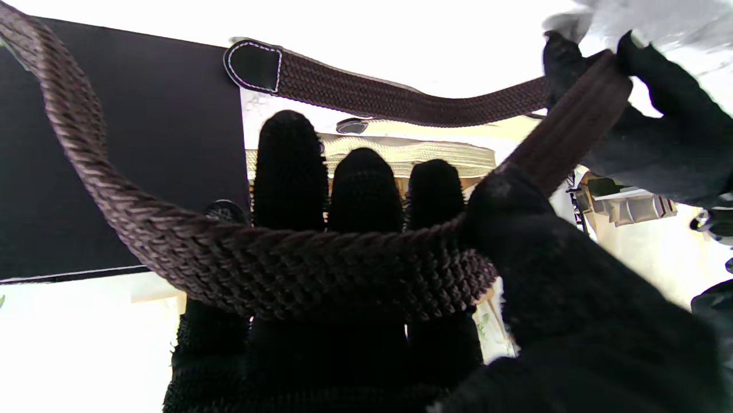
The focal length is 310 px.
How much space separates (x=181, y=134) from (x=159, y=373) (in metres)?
0.477

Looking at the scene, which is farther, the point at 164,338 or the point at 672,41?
the point at 164,338

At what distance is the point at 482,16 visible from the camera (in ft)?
0.731

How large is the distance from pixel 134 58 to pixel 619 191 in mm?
2701

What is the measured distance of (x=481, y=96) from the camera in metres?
0.346

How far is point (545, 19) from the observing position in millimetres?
235

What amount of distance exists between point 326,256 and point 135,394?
0.572 meters

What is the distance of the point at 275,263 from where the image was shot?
0.082 metres

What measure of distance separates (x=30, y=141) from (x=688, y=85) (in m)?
0.378

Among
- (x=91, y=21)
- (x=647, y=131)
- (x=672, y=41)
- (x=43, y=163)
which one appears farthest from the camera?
(x=672, y=41)

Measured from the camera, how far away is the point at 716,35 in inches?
11.17

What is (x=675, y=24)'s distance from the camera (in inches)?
10.28

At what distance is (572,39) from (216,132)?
296 mm

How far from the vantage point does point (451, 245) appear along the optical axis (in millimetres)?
92

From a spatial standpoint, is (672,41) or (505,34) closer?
(505,34)

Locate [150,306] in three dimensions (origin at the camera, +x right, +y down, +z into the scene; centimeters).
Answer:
(-34.1, 15.7, 51.0)

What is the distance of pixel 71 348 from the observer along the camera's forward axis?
447mm

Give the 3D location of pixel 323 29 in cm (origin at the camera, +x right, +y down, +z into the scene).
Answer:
(-2.4, -12.5, 21.6)

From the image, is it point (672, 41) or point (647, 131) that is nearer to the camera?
point (647, 131)

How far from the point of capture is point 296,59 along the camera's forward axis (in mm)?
240

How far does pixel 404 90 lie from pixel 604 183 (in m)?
2.418

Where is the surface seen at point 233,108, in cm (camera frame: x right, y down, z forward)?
(-8.3, -6.7, 20.7)

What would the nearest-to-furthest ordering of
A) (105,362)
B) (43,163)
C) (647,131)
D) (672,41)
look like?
(43,163), (647,131), (672,41), (105,362)
